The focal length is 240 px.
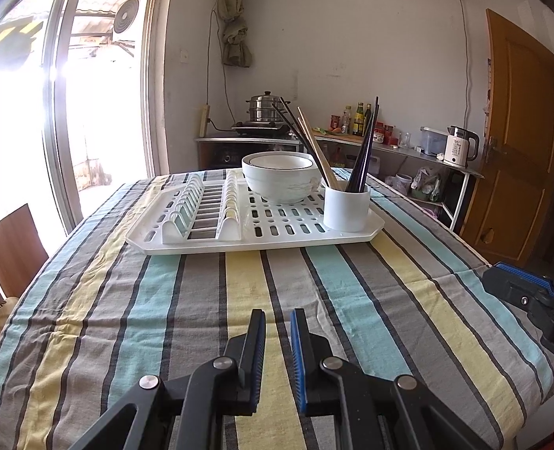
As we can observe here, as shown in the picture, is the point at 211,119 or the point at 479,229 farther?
the point at 211,119

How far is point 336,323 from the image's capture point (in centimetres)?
20.8

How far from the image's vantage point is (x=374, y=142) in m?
1.48

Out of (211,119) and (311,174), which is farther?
(211,119)

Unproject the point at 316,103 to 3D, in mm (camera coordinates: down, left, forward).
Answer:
(-927, -288, 1661)

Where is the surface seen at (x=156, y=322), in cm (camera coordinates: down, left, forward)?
(9.0, 11.6, 19.8)

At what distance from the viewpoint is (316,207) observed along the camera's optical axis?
438mm

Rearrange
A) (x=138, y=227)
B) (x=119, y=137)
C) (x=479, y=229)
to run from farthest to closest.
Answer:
(x=119, y=137) → (x=479, y=229) → (x=138, y=227)

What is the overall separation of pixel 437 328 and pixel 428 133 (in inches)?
60.87

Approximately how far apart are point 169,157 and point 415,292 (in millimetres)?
1489

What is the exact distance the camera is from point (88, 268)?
0.26 meters

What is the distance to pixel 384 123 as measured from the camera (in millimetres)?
1538

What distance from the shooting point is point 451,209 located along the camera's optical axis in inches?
52.51

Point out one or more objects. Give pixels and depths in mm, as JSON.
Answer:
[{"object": "striped tablecloth", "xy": [244, 285], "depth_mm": 254}]

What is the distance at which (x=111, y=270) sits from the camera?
0.860 ft

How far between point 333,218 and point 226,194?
0.681 ft

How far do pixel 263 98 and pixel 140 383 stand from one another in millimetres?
1670

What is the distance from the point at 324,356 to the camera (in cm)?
8.0
